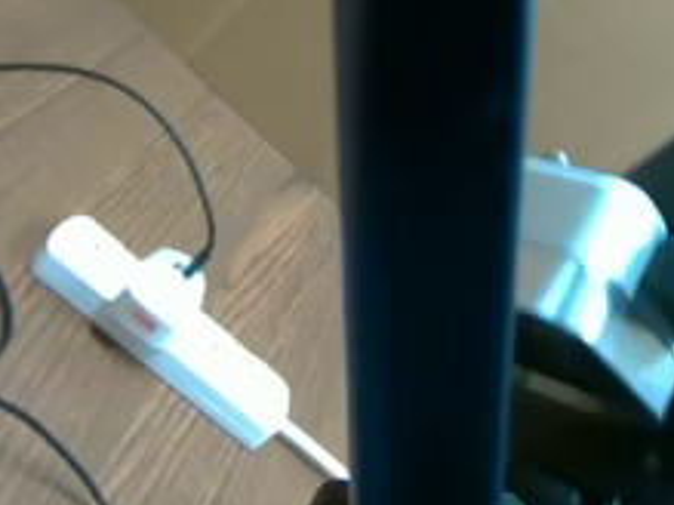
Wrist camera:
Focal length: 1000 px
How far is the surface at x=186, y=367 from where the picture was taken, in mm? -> 712mm
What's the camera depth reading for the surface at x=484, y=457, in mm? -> 61mm
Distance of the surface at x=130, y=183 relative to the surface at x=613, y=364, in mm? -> 734mm
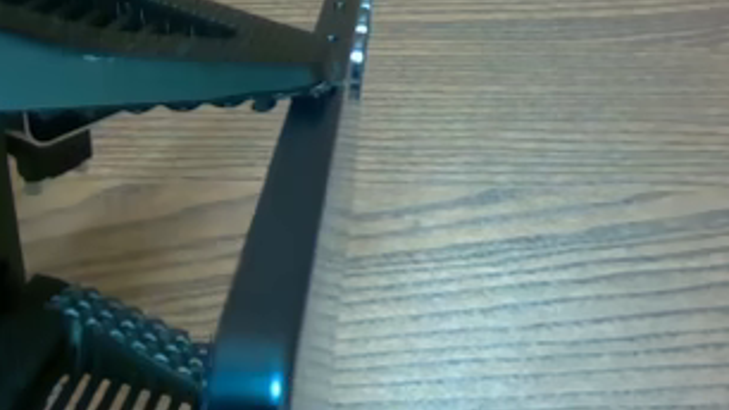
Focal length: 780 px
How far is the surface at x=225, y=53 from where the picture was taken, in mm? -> 110mm
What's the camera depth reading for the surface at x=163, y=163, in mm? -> 384mm
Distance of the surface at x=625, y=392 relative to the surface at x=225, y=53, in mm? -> 287mm
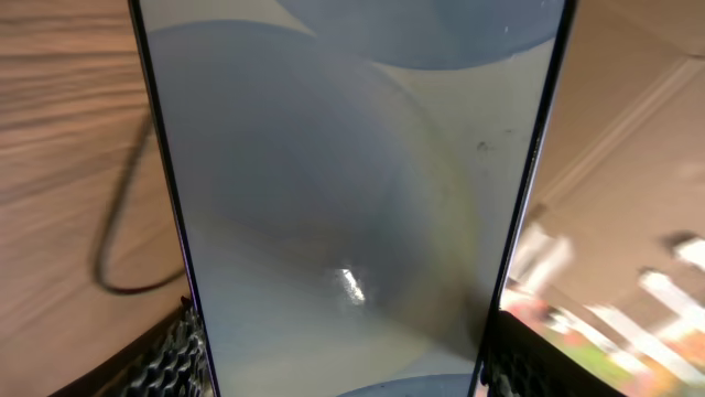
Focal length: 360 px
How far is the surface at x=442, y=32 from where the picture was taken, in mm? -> 62mm
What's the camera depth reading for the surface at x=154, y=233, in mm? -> 294mm
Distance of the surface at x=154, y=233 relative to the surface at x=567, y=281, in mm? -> 972mm
